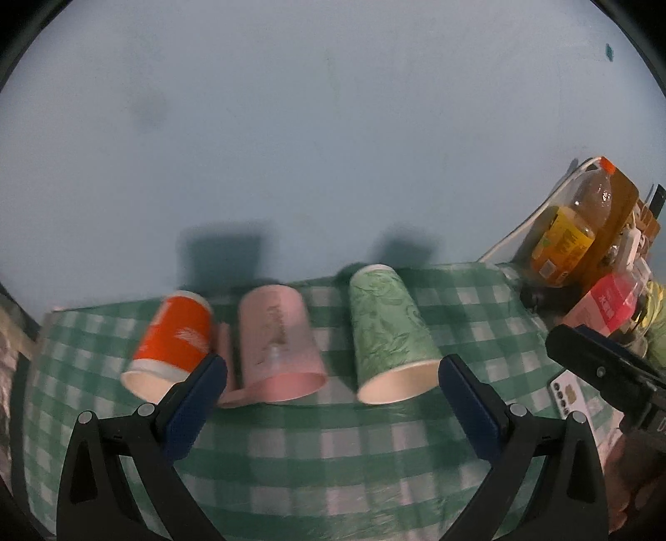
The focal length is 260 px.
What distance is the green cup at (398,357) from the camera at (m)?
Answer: About 0.188 meters from the camera.
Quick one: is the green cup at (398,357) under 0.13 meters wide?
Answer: Yes
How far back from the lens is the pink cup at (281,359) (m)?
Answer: Roughly 0.189 meters.
